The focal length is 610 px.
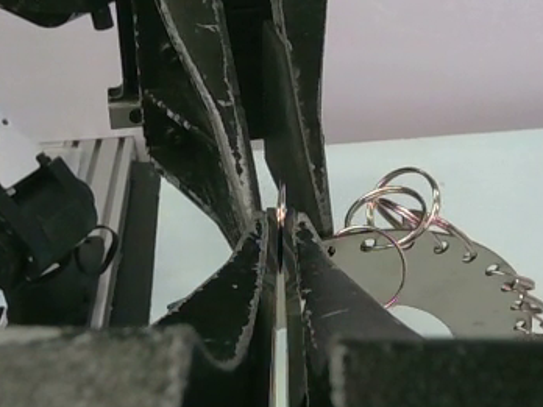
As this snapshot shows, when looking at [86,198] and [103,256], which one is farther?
[103,256]

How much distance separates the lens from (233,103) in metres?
0.167

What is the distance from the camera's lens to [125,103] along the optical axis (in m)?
0.217

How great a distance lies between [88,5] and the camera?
0.276 m

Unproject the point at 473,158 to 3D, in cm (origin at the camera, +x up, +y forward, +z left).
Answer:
(5.6, 74.1, -24.8)

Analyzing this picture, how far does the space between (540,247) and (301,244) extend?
557 mm

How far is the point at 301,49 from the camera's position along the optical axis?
177 millimetres

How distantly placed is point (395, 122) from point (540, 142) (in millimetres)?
188

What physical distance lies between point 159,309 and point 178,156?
388 millimetres

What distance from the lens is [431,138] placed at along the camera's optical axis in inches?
30.76

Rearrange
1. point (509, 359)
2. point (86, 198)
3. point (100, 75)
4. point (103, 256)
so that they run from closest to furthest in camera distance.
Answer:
1. point (509, 359)
2. point (86, 198)
3. point (103, 256)
4. point (100, 75)

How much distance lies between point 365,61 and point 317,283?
710 mm

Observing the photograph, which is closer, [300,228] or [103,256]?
[300,228]

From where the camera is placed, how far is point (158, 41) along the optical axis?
0.611ft

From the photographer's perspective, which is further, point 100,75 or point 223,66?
point 100,75

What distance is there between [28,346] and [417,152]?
29.66 inches

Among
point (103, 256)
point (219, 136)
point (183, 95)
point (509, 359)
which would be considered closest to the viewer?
point (509, 359)

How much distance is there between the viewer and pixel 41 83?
2.463ft

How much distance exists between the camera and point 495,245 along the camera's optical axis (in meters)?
0.613

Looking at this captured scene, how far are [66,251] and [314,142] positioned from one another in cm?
36.2

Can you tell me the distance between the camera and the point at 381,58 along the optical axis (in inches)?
30.38

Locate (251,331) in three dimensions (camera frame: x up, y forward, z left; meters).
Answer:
(-0.016, 0.080, 0.002)

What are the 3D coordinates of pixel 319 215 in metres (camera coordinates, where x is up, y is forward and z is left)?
(-0.003, 0.164, -0.013)
